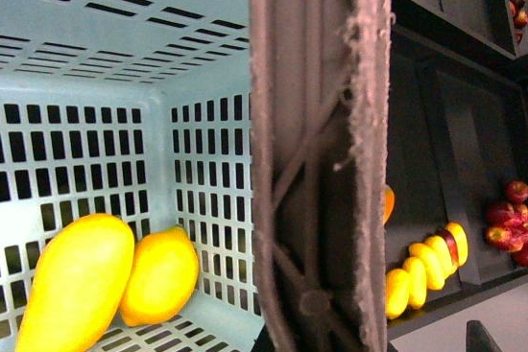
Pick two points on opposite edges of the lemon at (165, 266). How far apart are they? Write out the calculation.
True size ≈ 8.6 cm
Endpoints: (149, 324), (177, 226)
Size in pixels = √((177 - 149)² + (324 - 226)²) = 102 px
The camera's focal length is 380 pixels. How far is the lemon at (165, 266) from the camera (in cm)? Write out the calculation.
Depth = focal length · true size / size in pixels = 380 · 8.6 / 102 = 32.0 cm
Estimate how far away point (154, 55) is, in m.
0.246
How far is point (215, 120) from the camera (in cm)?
29.9
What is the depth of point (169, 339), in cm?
31.8
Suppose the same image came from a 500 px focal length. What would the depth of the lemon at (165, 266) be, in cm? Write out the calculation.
Depth = focal length · true size / size in pixels = 500 · 8.6 / 102 = 42.2 cm
